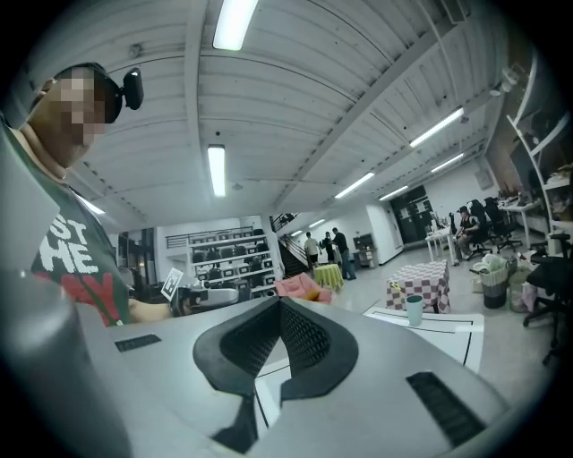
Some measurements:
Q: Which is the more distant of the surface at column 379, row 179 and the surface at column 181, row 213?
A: The surface at column 379, row 179
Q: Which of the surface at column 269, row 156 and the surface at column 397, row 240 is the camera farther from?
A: The surface at column 397, row 240
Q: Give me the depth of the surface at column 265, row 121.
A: About 1.49m
